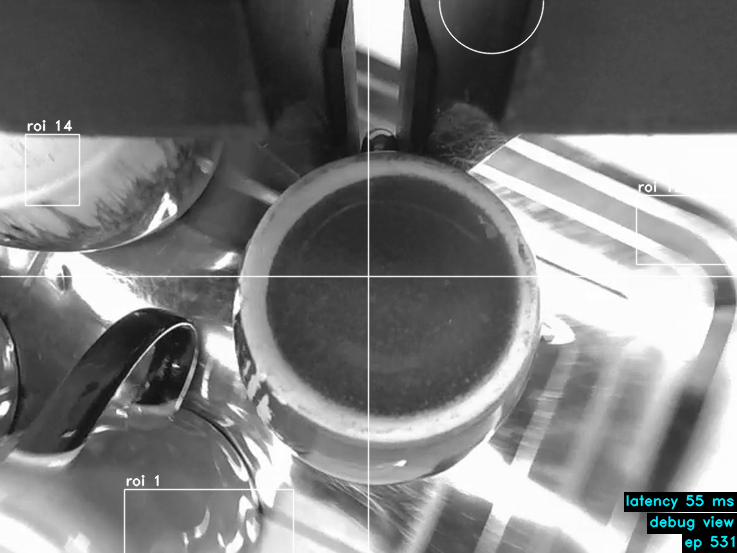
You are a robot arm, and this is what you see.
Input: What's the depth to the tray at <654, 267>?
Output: 19.4 cm
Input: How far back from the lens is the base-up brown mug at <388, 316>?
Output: 6.8 cm
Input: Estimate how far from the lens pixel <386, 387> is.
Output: 6.4 cm
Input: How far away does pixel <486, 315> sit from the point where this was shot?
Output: 6.8 cm
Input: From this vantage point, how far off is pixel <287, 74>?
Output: 4.7 cm
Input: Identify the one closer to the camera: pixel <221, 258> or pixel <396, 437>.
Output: Pixel <396, 437>
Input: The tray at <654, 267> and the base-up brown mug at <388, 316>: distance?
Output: 16.7 cm
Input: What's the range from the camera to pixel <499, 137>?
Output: 7.8 cm
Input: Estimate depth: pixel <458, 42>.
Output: 5.5 cm
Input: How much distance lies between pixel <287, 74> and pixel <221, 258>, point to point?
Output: 15.2 cm
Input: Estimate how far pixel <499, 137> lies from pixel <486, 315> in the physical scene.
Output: 3.0 cm
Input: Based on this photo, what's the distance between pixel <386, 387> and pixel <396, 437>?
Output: 0.6 cm
